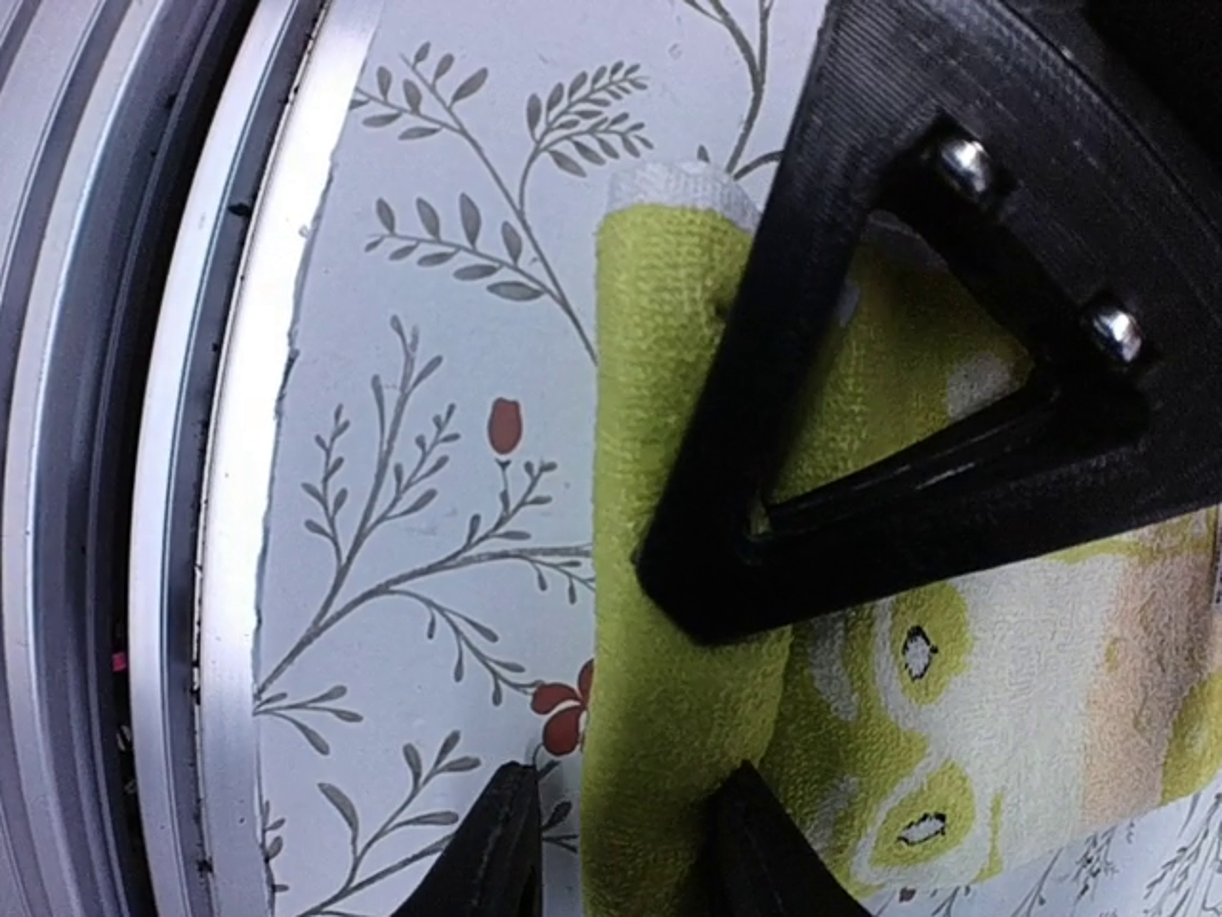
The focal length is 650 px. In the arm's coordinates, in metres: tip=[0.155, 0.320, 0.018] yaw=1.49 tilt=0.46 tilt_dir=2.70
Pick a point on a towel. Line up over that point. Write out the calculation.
Towel: pixel (944, 730)
Where the gripper would land: (622, 786)
Error right in the image ≈ 0.063 m
Error up in the image ≈ -0.003 m
Image right, in the arm's axes = (cos(yaw), sin(yaw)) = (cos(1.49), sin(1.49)) = (0.081, 0.997)
Image up, in the arm's axes = (-sin(yaw), cos(yaw)) = (-0.997, 0.081)
Move = error right × image right + error up × image up = 0.063 × (0.081, 0.997) + (-0.003) × (-0.997, 0.081) = (0.008, 0.063) m
New position = tip + move = (0.155, 0.320) + (0.008, 0.063) = (0.163, 0.383) m
Length of the move = √(0.008² + 0.063²) = 0.064 m
Lined up already (within 0.02 m)? 0.064 ≥ 0.02, so no
